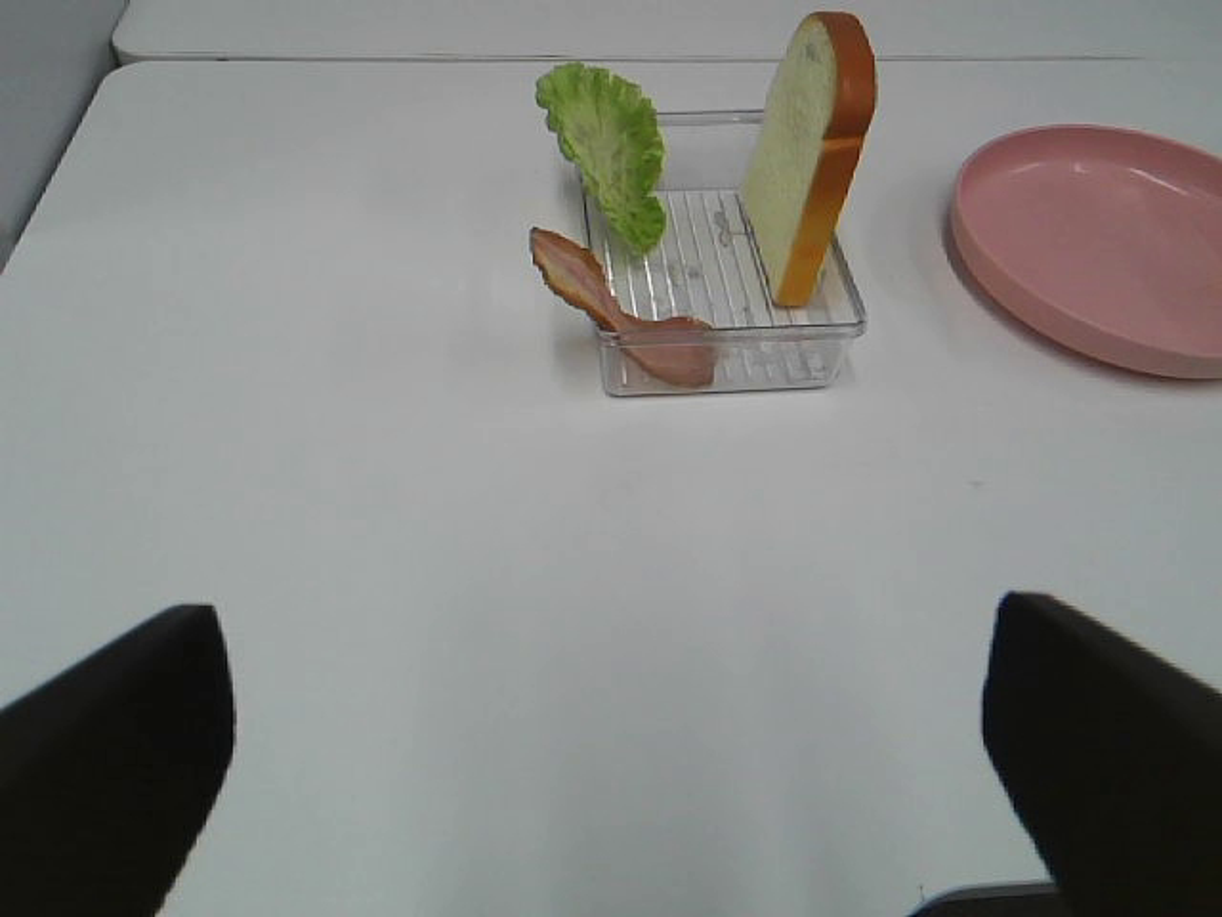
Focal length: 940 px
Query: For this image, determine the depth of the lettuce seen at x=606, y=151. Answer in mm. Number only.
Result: 555
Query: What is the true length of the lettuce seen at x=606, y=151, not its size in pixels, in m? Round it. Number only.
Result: 0.10
